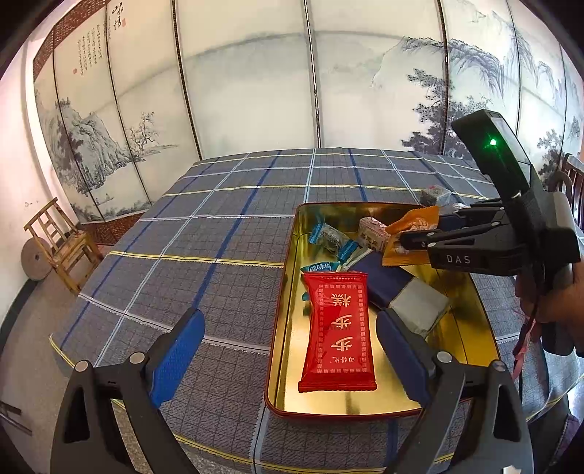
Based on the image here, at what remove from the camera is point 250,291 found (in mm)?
244

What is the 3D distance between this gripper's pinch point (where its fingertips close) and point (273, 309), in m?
0.099

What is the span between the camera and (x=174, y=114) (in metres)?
0.733

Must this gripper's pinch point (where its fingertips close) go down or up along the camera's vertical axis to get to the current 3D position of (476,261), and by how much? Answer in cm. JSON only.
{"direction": "up", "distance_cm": 2.6}

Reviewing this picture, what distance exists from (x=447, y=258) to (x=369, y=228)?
0.131m

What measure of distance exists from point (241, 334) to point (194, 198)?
0.354 metres

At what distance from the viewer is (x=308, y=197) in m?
0.395

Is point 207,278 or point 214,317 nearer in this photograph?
point 214,317

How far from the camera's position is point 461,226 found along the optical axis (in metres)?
0.178

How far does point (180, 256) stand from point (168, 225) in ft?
0.374

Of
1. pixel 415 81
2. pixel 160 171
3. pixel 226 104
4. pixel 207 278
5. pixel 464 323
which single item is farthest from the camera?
pixel 160 171

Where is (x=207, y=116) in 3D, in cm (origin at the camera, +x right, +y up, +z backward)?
(-32.7, 51.8, -73.0)

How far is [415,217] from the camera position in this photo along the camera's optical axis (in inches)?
8.35

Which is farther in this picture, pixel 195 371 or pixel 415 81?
pixel 415 81

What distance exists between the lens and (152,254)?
12.34 inches

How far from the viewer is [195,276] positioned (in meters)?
0.267

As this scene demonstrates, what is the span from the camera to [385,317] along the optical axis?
0.320 feet

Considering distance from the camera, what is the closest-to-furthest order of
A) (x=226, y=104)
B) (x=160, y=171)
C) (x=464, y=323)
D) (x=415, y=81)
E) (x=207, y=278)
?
(x=464, y=323)
(x=207, y=278)
(x=415, y=81)
(x=226, y=104)
(x=160, y=171)

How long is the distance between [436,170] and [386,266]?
43.1 centimetres

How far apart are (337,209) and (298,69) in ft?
2.109

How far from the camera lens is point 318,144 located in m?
0.768

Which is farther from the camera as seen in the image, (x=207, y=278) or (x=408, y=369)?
(x=207, y=278)

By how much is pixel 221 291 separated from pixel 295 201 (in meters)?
0.211

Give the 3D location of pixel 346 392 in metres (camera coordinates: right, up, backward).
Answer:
(0.045, -0.117, -0.150)

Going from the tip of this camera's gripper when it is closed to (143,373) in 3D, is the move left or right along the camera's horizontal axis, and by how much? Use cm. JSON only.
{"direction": "left", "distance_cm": 5.2}

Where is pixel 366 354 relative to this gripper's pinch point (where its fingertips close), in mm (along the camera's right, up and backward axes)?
(61, -50, -27)

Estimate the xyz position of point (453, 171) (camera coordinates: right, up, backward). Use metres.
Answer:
(0.443, 0.209, -0.469)
